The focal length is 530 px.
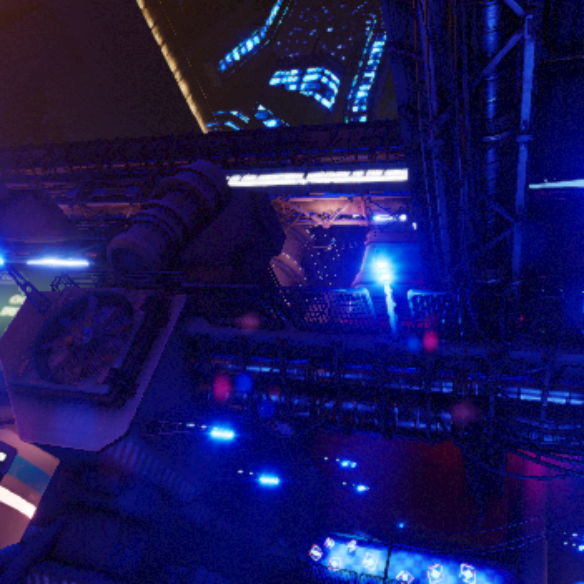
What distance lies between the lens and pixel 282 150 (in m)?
56.1

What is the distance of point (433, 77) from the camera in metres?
11.5

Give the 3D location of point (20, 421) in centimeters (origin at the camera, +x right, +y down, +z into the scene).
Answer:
(-905, 453, 1848)

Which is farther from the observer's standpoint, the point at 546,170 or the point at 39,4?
the point at 39,4

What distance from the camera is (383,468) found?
34278 mm

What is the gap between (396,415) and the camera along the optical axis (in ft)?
56.5

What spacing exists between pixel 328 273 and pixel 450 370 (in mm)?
51852

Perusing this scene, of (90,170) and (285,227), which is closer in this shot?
(285,227)

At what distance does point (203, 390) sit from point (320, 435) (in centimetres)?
1922

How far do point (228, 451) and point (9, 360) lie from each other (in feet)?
31.5

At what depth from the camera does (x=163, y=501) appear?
19726mm

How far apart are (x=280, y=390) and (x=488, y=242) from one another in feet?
29.3

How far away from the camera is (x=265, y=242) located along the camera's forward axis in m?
35.7

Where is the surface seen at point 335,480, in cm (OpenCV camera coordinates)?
(304, 1298, 3484)

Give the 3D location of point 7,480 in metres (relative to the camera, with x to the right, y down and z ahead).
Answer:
(-19.37, 13.19, 37.18)

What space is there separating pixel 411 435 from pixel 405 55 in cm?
1142

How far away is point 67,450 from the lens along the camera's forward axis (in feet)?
58.2

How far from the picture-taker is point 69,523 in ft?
61.7

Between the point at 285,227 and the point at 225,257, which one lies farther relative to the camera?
the point at 285,227

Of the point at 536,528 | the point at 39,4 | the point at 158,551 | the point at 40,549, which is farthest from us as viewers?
the point at 39,4

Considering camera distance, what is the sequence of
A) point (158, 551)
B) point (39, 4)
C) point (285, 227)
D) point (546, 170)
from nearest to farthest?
point (546, 170) → point (158, 551) → point (285, 227) → point (39, 4)

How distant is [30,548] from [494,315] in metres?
18.4

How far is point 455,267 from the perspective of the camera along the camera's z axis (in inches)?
610
